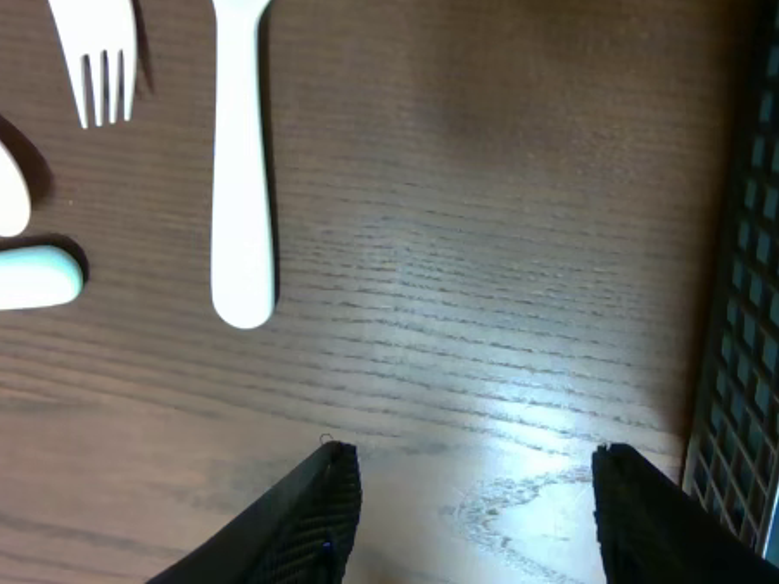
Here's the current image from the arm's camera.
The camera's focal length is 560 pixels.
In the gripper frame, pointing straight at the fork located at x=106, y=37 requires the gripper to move up.
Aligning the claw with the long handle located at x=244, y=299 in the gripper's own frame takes 79 millimeters to the left and 24 millimeters down.
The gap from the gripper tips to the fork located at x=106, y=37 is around 177 millimeters.
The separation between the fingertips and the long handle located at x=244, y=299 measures 133 millimeters.
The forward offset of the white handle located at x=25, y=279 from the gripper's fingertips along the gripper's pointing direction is 106 millimeters.
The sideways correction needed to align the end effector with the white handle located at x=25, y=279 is 158 millimeters to the left.
